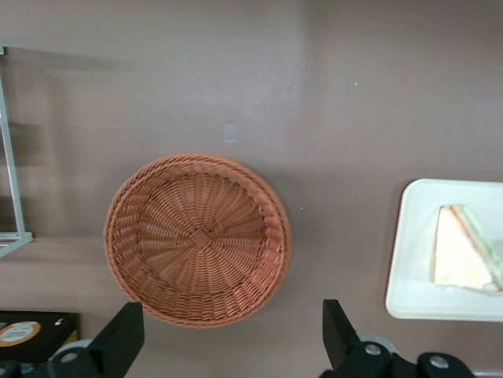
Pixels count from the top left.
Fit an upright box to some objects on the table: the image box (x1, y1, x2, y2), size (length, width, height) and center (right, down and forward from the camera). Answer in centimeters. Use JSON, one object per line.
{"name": "brown wicker basket", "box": [105, 154, 292, 328], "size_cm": [28.4, 28.0, 5.9], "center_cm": [-8.4, 8.4, 50.8]}

